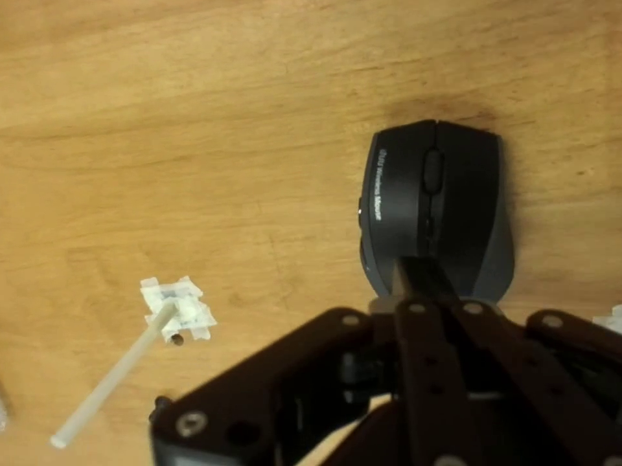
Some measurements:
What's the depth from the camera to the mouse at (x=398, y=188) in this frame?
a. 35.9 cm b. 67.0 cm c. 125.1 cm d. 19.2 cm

d. 19.2 cm

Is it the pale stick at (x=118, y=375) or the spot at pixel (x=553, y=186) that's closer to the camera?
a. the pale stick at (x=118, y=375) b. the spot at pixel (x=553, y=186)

b. the spot at pixel (x=553, y=186)

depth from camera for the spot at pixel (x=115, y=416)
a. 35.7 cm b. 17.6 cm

a. 35.7 cm

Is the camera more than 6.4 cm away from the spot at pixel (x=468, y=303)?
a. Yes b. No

a. Yes

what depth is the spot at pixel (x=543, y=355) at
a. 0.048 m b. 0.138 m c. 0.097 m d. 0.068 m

c. 0.097 m

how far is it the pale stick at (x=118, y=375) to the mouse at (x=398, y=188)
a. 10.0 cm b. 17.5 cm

b. 17.5 cm

